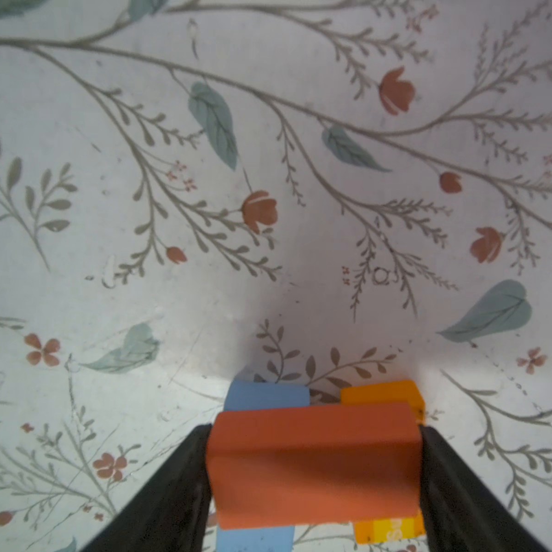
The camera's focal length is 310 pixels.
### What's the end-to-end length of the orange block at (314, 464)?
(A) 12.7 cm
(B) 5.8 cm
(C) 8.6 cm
B

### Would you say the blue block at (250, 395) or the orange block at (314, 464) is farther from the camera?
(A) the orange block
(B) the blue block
B

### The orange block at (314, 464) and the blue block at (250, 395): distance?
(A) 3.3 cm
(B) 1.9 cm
A

